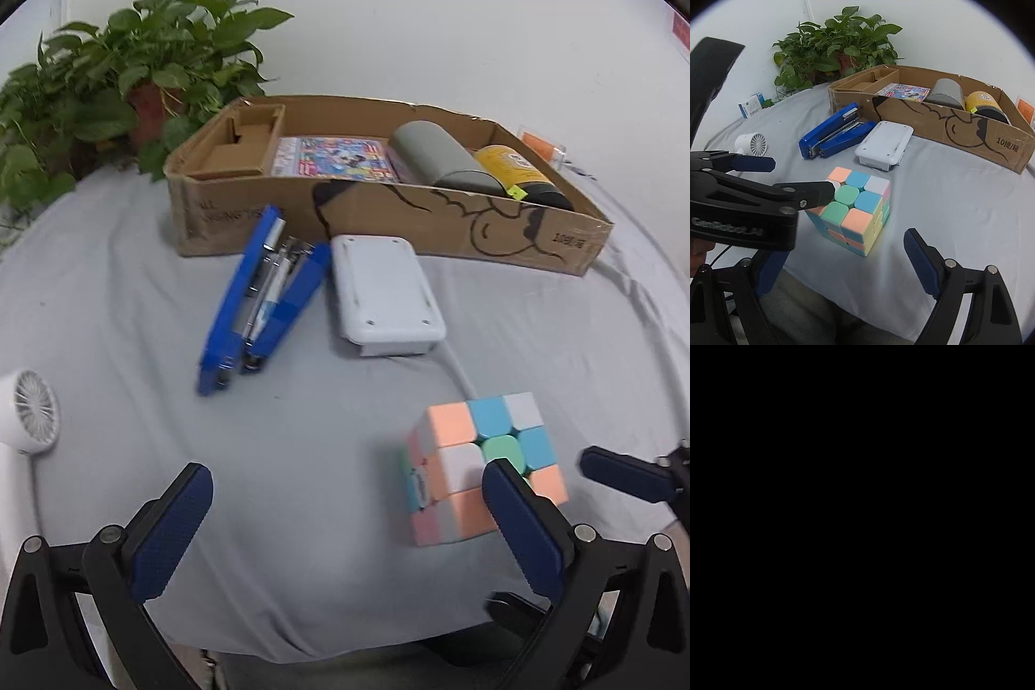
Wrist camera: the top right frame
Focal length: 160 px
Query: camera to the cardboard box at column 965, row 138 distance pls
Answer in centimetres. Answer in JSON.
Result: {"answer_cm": 23.9}
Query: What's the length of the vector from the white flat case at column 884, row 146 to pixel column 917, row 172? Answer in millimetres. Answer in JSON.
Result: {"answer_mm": 61}
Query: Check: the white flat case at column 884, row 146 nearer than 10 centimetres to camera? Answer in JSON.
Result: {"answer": false}
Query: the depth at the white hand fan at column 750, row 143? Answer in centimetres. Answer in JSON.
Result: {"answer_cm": 26.6}
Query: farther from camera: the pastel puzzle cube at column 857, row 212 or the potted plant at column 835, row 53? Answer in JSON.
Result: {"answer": "potted plant"}
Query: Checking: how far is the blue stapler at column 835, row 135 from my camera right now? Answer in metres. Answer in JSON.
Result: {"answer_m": 0.258}
